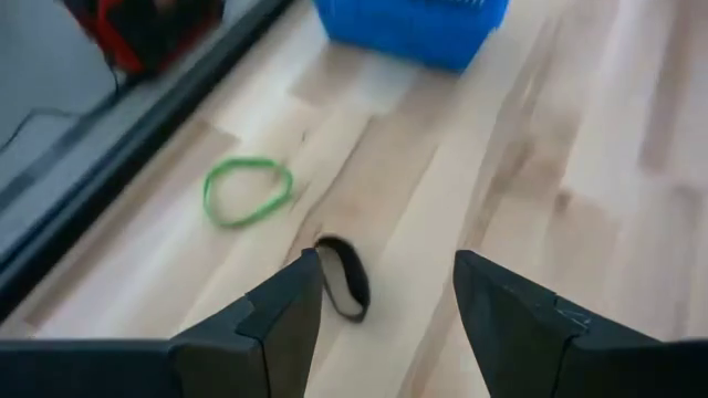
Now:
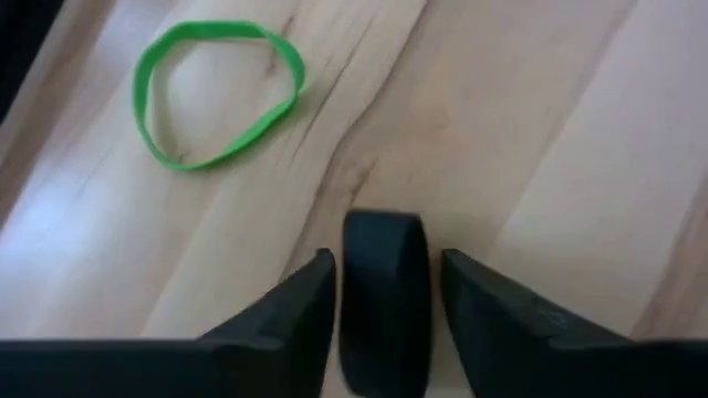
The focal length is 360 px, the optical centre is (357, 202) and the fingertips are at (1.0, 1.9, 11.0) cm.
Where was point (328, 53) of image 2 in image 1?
[304, 174]
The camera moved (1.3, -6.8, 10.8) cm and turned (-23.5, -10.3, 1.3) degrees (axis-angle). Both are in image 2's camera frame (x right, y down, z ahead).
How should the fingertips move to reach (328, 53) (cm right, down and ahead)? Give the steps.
Same point in image 1: (304, 174)
Lens distortion: small
With the camera's turn undone = (304, 174) rotated by (23.5, 10.3, -1.3) degrees = (365, 13)
Disparity in y = 13 - 53 = -40 px
Pixels from centre = 13 - 202 = -189 px
Depth = (focal length * move down - pixels from centre * move ahead) / disparity = (360 * (-6.8) - (-189) * 10.8) / (-40) = (-2448 - (-2041.2)) / (-40) = -406.8 / (-40) = 10.2 cm
Right of the camera = (x - centre x) * depth / focal length = (328 - 357) * 10.2 / 360 = -0.8 cm
Down from the camera = (y - centre y) * depth / focal length = (53 - 202) * 10.2 / 360 = -4.2 cm
Offset = (right, down, depth) - fingertips = (-0.8, -4.2, 10.2) - (1.0, 1.9, 11.0) = (-1.8, -6.1, -0.8) cm
Between the fingers? no
